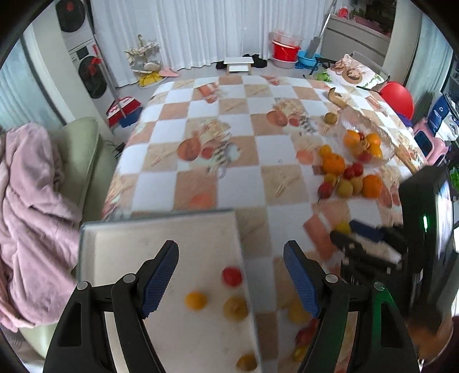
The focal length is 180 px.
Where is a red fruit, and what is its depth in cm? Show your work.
Location: (231, 276)
Edge pixels: (221, 276), (242, 276)
Apparent size = 242 - 221 = 21 px
Actual size ~ 2.1 cm
Distance from the camera = focal length * actual size / apparent size = 180 * 2.1 / 21 = 18.0 cm
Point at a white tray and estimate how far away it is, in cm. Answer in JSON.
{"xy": [161, 229], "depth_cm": 20.7}
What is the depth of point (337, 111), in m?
0.329
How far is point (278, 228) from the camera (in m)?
0.211
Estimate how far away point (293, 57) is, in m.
1.472
